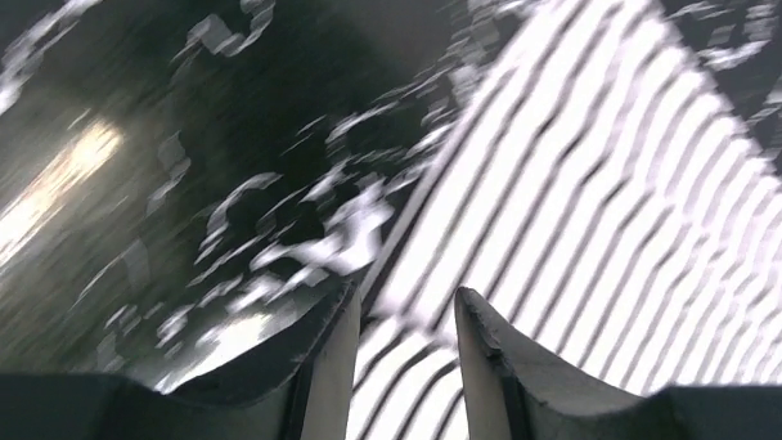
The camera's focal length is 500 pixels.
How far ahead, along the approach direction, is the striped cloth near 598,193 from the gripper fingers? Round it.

Approx. 11 centimetres.

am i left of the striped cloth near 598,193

Yes.

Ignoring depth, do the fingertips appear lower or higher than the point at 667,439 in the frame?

Higher.

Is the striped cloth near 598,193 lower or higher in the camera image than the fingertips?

Higher.

